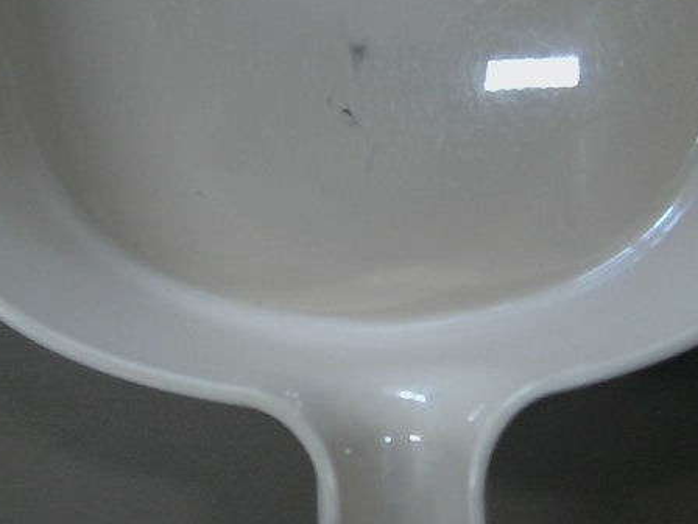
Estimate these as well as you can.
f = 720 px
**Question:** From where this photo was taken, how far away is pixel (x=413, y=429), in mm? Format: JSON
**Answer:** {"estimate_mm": 159}

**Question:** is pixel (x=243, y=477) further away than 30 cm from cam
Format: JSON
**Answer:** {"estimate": false}

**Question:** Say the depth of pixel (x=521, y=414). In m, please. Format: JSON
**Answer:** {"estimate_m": 0.204}

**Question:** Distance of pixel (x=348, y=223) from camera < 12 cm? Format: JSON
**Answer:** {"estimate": false}

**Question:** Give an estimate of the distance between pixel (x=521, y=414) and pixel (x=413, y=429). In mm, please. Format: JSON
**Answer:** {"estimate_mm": 56}

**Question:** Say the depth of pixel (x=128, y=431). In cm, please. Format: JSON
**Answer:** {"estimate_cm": 21.0}

